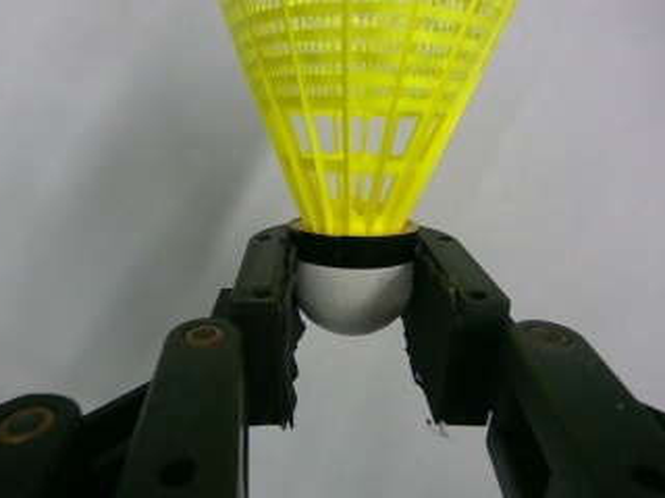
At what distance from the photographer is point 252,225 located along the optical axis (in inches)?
7.26

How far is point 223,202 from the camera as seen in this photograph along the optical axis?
182mm

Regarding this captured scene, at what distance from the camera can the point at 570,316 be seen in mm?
206

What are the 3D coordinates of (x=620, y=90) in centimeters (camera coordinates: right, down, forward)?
(12.8, -7.1, 20.7)

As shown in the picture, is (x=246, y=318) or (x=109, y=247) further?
(x=109, y=247)

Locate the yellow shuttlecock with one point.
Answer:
(364, 115)

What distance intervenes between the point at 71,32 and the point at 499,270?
202 mm

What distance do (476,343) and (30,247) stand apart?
0.18 metres

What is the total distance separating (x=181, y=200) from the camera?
0.590 feet

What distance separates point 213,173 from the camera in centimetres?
18.2

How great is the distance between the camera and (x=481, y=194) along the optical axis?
19.8 centimetres

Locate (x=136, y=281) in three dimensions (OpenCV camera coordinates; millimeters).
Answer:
(-79, 13, 178)

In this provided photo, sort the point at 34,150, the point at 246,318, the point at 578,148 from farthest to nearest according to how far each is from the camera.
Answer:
the point at 578,148 → the point at 34,150 → the point at 246,318

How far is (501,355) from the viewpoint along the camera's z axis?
66 millimetres

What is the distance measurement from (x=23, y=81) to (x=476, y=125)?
0.19 metres

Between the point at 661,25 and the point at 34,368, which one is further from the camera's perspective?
the point at 661,25

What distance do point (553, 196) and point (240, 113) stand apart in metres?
0.14

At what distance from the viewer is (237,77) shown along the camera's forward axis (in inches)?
7.18
